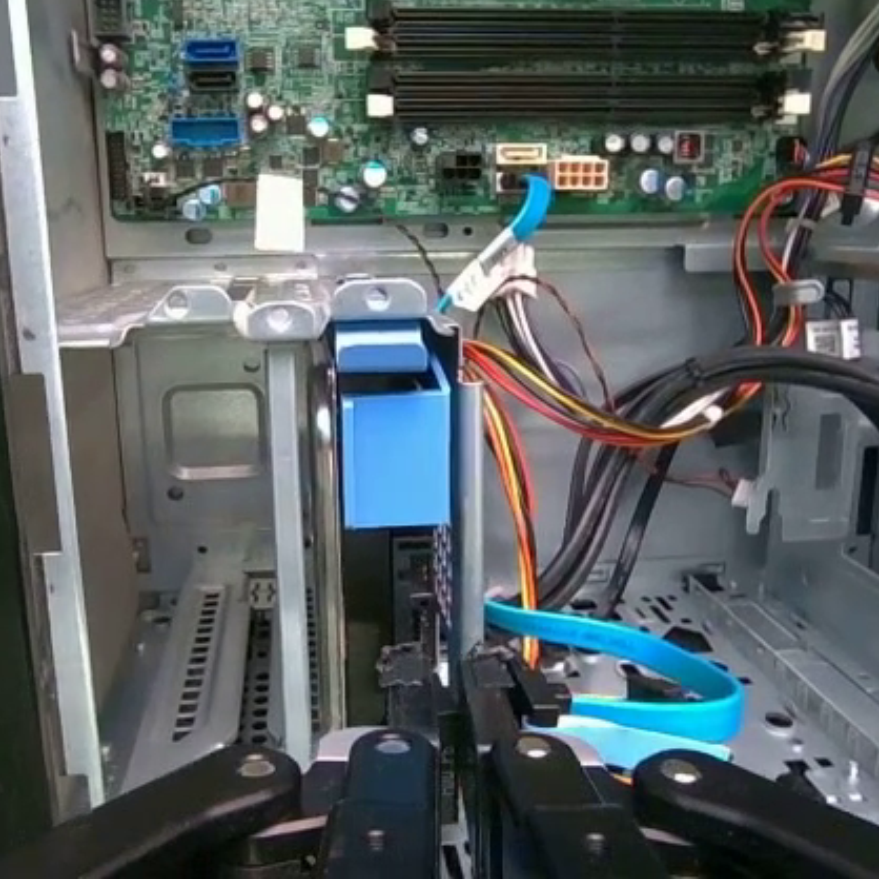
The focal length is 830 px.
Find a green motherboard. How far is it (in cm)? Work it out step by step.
Location: (244, 64)
Endpoints: (95, 46), (728, 46)
Size in the image = 728 - 95 = 633 px
Physical size: about 21.6 cm
Depth = focal length * physical size / size in the image = 830 * 21.6 / 633 = 28.3 cm
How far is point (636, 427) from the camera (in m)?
0.262
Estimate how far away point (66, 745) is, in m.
0.155
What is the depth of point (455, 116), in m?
0.286
